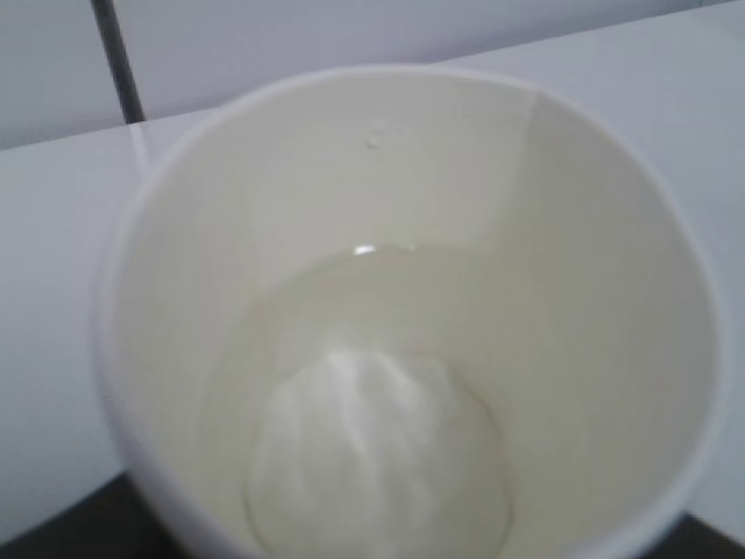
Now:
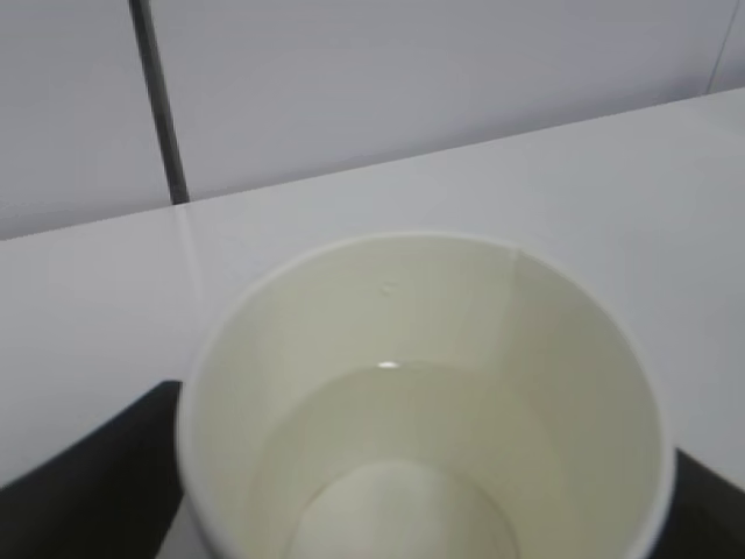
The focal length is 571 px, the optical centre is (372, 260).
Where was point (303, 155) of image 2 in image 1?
[268, 69]
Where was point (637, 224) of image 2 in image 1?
[629, 133]
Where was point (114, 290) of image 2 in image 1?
[61, 211]
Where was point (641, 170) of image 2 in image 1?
[633, 80]
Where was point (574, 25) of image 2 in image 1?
out of view
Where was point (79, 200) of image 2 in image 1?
[21, 120]
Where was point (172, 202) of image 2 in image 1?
[126, 122]
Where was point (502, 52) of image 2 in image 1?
out of view
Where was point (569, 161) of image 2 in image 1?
[557, 73]
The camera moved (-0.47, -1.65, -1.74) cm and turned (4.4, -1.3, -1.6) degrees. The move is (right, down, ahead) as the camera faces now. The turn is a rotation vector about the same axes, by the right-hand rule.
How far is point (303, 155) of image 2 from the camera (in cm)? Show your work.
In image 1: (268, 69)
Lens distortion: small
Corrected for the turn = (268, 69) rotated by (-4.4, 1.3, 1.6) degrees = (288, 115)
Parallax in y = 115 - 155 = -40 px
Pixels from centre = 115 - 260 = -145 px
Depth = (focal length · move down - pixels from centre · move ahead) / parallax = (571 · (-1.65) - (-145) · (-1.74)) / (-40) = (-942.15 - 252.3) / (-40) = -1194.45 / (-40) = 29.9 cm
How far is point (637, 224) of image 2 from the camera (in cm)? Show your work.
In image 1: (629, 133)
Lens distortion: small
Corrected for the turn = (629, 133) rotated by (-4.4, 1.3, 1.6) degrees = (644, 185)
Parallax in y = 185 - 224 = -39 px
Pixels from centre = 185 - 260 = -75 px
Depth = (focal length · move down - pixels from centre · move ahead) / parallax = (571 · (-1.65) - (-75) · (-1.74)) / (-39) = (-942.15 - 130.5) / (-39) = -1072.65 / (-39) = 27.5 cm
